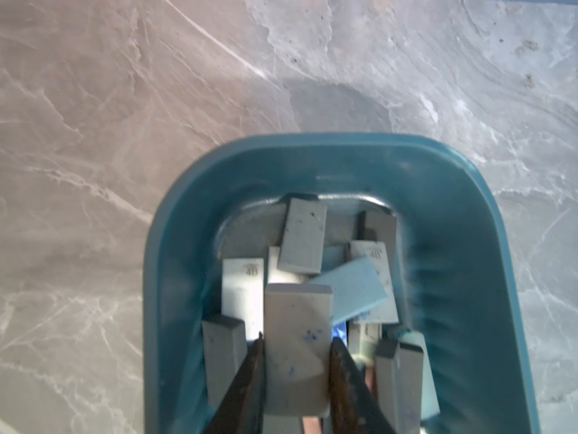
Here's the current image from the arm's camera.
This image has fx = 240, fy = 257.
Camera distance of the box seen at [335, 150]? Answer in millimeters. 113 mm
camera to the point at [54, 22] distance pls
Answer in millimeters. 159 mm
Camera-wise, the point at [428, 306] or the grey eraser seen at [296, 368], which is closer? the grey eraser seen at [296, 368]
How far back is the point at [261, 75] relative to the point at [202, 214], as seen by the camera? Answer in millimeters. 52 mm
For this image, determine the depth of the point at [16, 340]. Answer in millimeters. 139 mm
